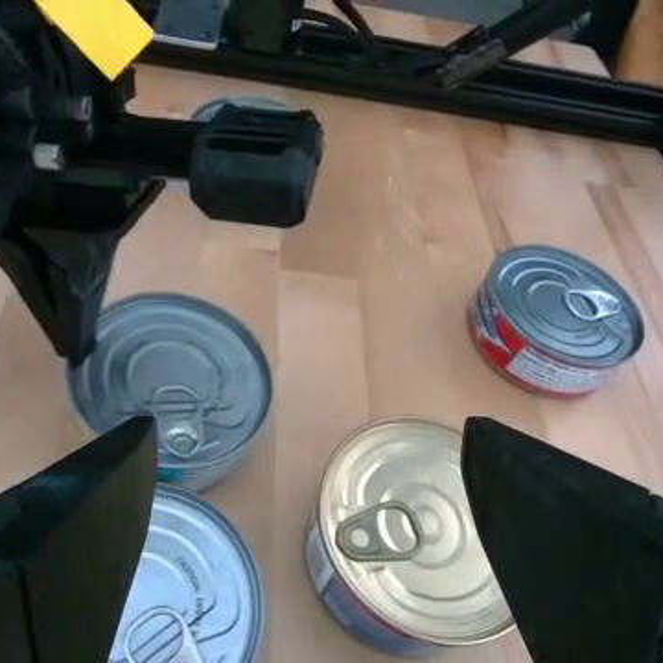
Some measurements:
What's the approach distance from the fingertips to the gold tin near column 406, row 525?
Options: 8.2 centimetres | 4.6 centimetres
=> 8.2 centimetres
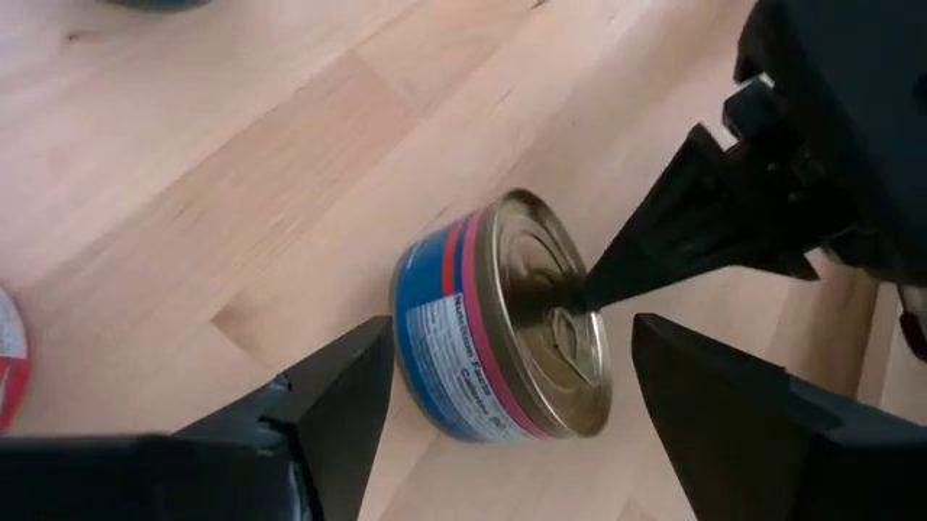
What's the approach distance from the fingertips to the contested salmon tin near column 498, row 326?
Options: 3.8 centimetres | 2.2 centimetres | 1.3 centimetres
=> 3.8 centimetres
